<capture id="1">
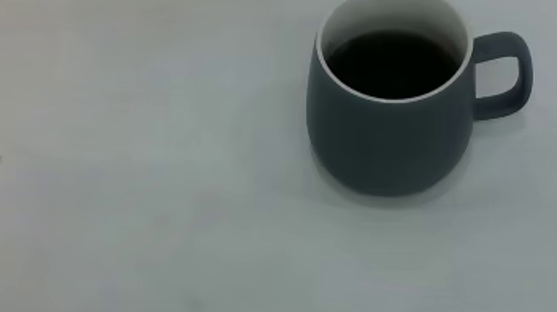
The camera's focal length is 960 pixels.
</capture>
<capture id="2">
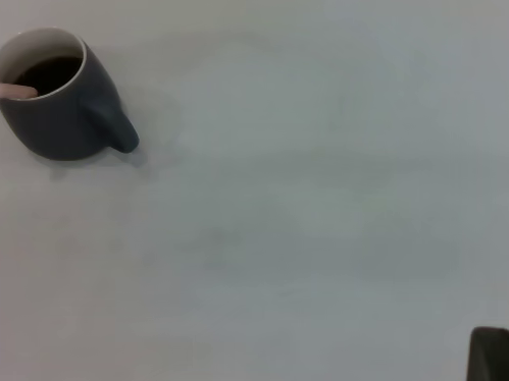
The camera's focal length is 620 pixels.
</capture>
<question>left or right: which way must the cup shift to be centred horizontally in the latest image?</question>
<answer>right</answer>
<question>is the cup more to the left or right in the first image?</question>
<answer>right</answer>
